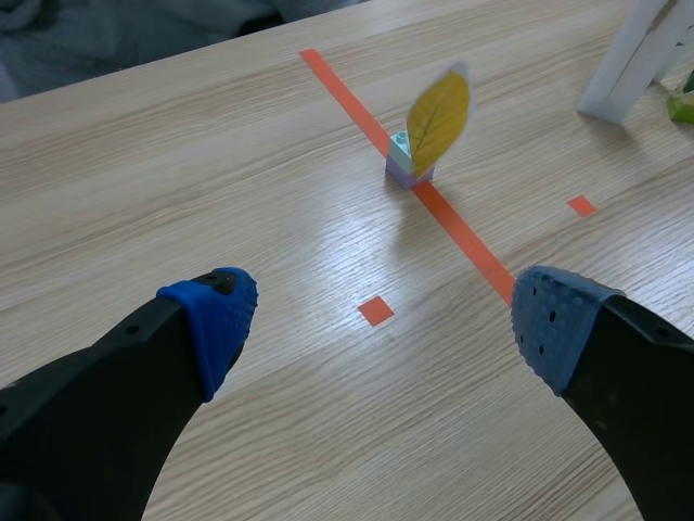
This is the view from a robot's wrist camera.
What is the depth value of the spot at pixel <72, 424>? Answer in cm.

6.3 cm

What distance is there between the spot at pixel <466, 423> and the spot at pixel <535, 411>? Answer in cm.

4.8 cm

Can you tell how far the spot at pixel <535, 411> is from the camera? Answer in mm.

284 mm

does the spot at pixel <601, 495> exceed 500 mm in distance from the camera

nope

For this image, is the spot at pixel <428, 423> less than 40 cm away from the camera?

yep

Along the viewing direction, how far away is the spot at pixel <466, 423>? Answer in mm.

279 mm

